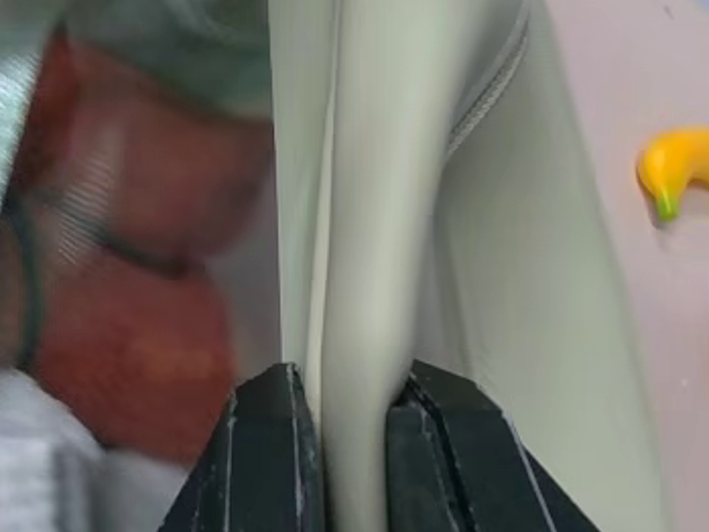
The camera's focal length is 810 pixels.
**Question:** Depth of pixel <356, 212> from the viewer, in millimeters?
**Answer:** 91 millimeters.

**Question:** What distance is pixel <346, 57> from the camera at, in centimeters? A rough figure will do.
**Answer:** 10 centimeters.

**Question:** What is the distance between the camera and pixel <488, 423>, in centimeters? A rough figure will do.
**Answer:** 8 centimeters.

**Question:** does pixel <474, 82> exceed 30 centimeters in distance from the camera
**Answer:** No.

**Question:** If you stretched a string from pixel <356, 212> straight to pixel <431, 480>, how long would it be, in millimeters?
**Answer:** 32 millimeters.

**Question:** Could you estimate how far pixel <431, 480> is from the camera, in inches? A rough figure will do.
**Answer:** 3 inches.

